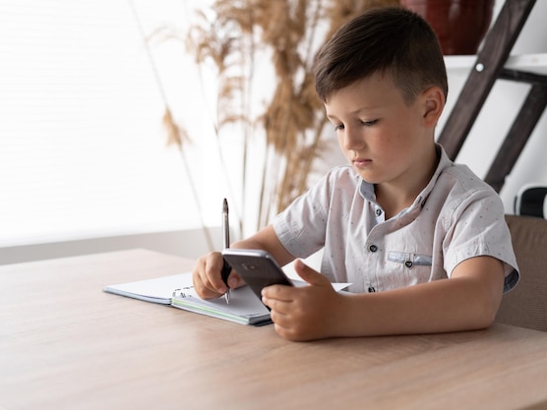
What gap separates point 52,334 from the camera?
1160mm

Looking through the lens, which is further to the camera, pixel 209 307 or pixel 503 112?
pixel 503 112

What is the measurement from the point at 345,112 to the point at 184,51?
92.9 inches

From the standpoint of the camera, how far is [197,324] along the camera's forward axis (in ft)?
3.96

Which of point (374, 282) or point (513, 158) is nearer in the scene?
point (374, 282)

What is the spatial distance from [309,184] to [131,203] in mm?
793

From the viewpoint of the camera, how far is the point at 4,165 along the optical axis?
303 centimetres

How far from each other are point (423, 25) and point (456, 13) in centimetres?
78

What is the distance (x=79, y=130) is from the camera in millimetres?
3248

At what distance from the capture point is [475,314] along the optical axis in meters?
1.15

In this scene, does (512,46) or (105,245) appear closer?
(512,46)

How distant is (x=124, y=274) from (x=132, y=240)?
1.79 m

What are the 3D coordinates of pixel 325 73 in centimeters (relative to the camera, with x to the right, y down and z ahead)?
(9, -23, 135)

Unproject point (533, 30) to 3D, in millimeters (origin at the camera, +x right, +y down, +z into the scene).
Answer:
(760, -509, 2309)

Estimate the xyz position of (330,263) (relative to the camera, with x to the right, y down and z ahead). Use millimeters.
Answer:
(114, 119, 1583)

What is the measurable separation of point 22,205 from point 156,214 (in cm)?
66

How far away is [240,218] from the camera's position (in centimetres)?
357

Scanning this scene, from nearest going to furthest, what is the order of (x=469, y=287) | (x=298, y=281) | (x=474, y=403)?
(x=474, y=403), (x=469, y=287), (x=298, y=281)

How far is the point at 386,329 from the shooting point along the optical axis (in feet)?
3.64

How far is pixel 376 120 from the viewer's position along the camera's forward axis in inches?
52.6

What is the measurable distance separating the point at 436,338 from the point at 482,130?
5.03ft

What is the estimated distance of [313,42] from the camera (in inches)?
132

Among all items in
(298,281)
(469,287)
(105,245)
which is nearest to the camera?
(469,287)
